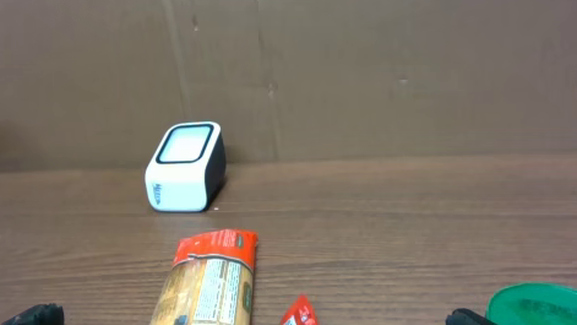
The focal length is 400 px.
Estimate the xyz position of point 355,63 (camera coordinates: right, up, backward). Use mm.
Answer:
(94, 140, -578)

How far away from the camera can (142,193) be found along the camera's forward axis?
0.607m

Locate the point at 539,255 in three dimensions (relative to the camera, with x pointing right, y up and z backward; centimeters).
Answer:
(23.0, -8.6, -37.9)

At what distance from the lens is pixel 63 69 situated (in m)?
0.674

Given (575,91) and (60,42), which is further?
(60,42)

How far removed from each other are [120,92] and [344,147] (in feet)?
1.283

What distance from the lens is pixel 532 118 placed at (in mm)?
566

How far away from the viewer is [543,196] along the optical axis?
0.469 metres

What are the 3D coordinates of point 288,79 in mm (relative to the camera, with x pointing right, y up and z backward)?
(-2, 124, -605)

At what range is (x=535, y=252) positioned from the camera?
15.10 inches

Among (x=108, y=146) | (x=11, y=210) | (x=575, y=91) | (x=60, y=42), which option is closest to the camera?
(x=575, y=91)

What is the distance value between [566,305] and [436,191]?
29.5cm

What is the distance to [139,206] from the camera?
1.862 ft

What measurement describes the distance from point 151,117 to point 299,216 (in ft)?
1.135

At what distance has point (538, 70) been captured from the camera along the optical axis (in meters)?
0.542

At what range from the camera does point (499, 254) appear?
1.269 ft

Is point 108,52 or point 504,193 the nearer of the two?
point 504,193

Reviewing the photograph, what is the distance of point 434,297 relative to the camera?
0.343 meters

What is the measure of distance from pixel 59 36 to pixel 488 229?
694 millimetres

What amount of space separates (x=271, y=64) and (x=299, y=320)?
1.317ft

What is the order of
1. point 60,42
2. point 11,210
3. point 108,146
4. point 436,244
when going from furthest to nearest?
1. point 108,146
2. point 60,42
3. point 11,210
4. point 436,244

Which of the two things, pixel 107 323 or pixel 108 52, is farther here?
pixel 108 52

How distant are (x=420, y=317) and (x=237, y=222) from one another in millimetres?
245
